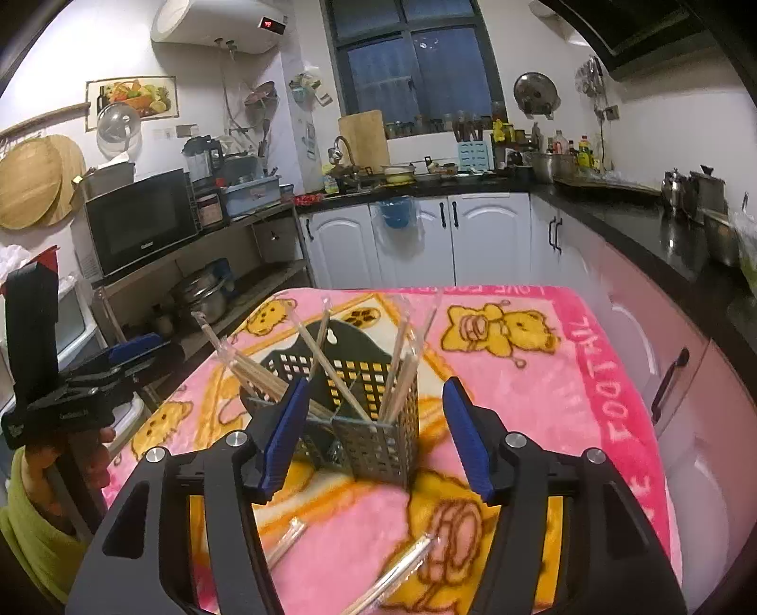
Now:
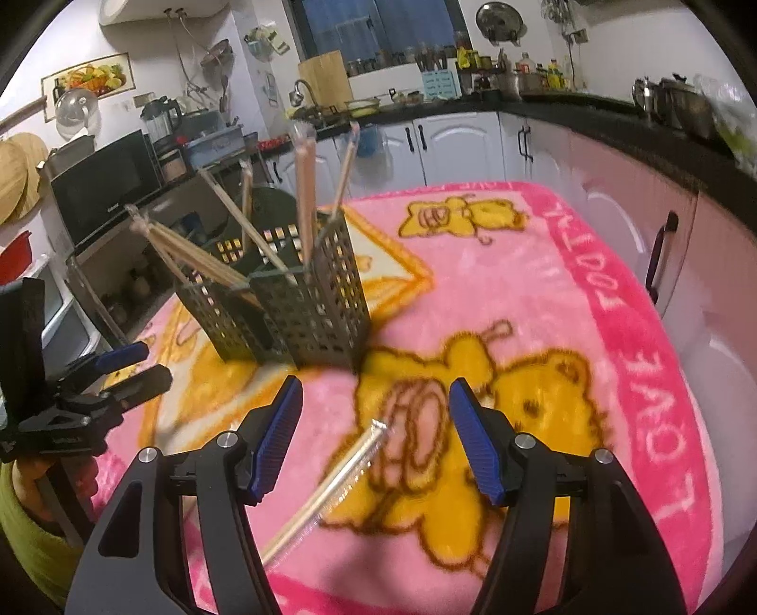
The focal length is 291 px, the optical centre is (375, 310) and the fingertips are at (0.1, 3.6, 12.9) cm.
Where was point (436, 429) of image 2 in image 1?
[471, 540]
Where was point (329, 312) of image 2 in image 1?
[399, 453]
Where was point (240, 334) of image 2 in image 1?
[303, 445]
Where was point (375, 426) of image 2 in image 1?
[425, 537]
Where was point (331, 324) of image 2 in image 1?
[397, 459]
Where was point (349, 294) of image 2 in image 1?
[411, 431]
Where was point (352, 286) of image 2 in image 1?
[414, 424]
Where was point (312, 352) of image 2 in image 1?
[372, 471]
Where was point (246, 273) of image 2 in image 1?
[318, 401]
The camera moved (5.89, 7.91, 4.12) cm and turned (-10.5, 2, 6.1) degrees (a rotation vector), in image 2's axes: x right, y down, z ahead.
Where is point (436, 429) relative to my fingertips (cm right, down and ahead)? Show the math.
In image 1: (471, 540)
Lens distortion: too large to triangulate
Estimated depth ≈ 19.3 cm
Right of the camera ≈ 4.4 cm
Down from the camera ≈ 8.5 cm
From the fingertips = (right, down, depth) − fingertips = (4.4, 8.5, 19.3) − (0.1, 3.6, 12.9) = (4.3, 4.9, 6.4) cm
If I closed now, would that point be between the fingertips? no
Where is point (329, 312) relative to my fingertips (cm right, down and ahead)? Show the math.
In image 1: (399, 453)
Lens distortion: too large to triangulate
Estimated depth ≈ 21.9 cm
Right of the camera = (x − centre x) × depth ÷ focal length = (329 − 375) × 21.9 ÷ 291 = -3.5 cm
Down from the camera = (y − centre y) × depth ÷ focal length = (312 − 310) × 21.9 ÷ 291 = 0.2 cm
From the fingertips = (right, down, depth) − fingertips = (-3.5, 0.2, 21.9) − (0.1, 3.6, 12.9) = (-3.6, -3.4, 9.0) cm
If I closed now, would that point be between the fingertips? no
